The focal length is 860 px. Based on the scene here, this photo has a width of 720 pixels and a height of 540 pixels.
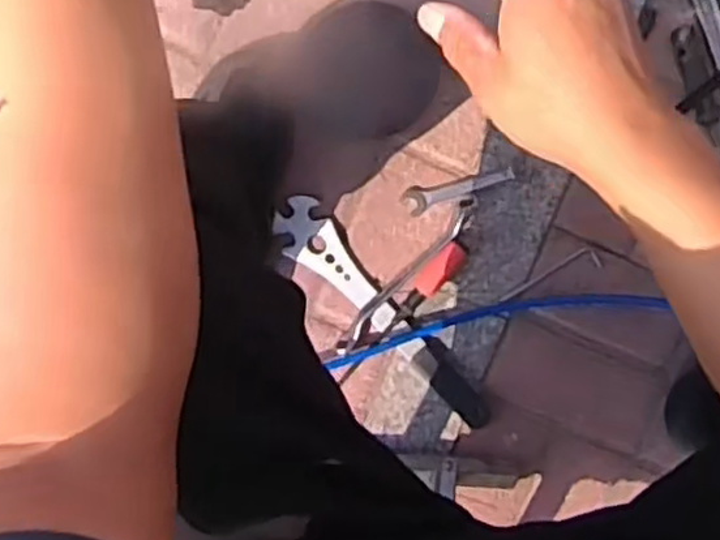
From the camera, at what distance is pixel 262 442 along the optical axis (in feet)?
1.522

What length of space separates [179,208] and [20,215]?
62mm

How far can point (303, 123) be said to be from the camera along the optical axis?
34.87 inches

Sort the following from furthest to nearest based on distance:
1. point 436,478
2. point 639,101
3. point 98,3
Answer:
point 436,478
point 639,101
point 98,3

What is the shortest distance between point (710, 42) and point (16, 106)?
79.2 cm

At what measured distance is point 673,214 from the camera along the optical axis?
0.386m

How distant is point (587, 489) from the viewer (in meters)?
0.929

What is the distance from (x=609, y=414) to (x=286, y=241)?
405mm

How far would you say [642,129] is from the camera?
38.2 cm

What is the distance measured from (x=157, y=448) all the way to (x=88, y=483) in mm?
34

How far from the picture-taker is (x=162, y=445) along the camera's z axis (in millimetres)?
368

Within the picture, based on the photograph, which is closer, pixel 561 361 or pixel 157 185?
pixel 157 185

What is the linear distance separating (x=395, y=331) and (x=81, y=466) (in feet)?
1.916

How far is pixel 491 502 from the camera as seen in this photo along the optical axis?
0.946m

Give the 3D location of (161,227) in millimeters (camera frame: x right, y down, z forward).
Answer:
(-78, -17, 350)

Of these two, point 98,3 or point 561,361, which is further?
point 561,361

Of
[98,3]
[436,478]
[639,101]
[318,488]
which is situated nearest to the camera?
[98,3]

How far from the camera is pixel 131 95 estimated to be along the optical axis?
334 mm

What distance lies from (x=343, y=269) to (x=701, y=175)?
1.812 ft

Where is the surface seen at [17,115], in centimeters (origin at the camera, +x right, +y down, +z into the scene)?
(-11.9, -5.4, 31.7)

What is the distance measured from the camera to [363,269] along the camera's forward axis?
2.969 feet

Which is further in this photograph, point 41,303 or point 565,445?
point 565,445

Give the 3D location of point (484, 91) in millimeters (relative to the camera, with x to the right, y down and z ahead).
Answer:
(61, -87, 414)
